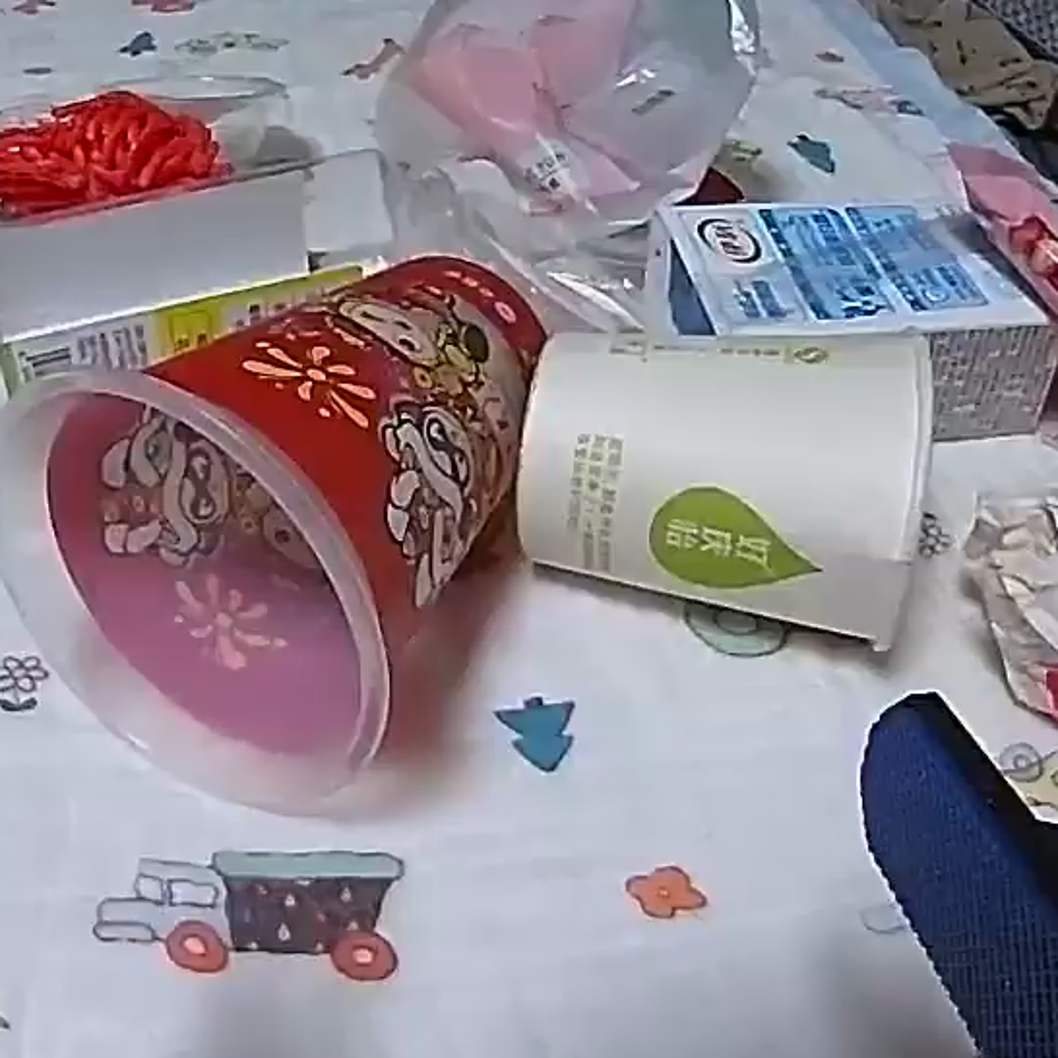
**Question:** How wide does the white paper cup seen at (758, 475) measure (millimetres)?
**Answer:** 54mm

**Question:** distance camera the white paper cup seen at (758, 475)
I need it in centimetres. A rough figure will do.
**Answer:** 23cm

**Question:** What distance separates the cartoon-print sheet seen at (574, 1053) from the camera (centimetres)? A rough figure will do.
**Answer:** 18cm

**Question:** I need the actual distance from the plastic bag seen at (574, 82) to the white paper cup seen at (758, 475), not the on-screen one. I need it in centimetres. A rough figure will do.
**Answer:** 18cm

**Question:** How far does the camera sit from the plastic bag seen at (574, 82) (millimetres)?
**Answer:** 363mm

